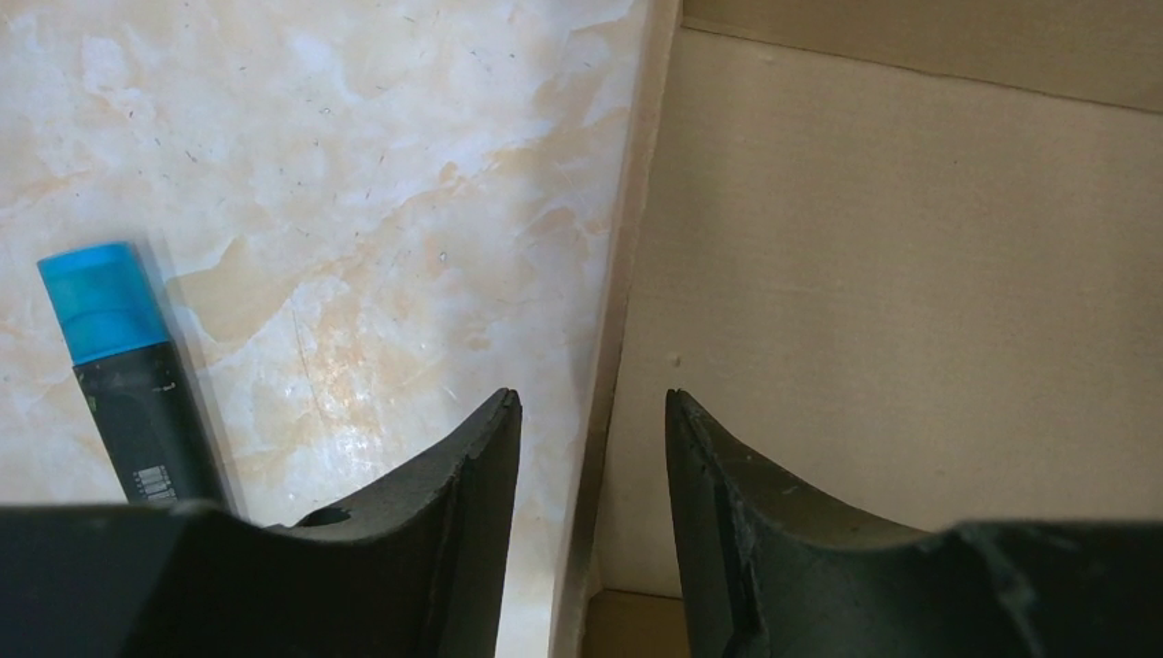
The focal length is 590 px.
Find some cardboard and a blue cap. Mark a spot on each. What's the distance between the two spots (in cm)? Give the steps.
Cardboard: pixel (898, 287), depth ~ 18.6 cm
Blue cap: pixel (95, 280), depth ~ 17.1 cm
Difference across the image ~ 24.2 cm
Depth difference = 18.6 - 17.1 = 1.5 cm
Distance = sqrt(difference across the image**2 + depth difference**2) = sqrt(24.2**2 + 1.5**2) = 24.2 cm
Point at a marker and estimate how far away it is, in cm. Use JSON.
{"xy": [126, 363], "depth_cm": 17.2}
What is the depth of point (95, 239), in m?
0.18
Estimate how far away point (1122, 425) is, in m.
0.19
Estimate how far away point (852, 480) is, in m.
0.19
